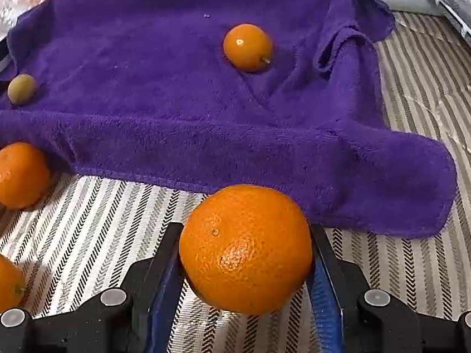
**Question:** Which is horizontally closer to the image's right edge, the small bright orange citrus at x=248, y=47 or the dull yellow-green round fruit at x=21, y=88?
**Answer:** the small bright orange citrus

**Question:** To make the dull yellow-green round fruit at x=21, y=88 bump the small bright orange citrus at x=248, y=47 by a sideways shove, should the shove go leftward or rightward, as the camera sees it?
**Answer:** rightward

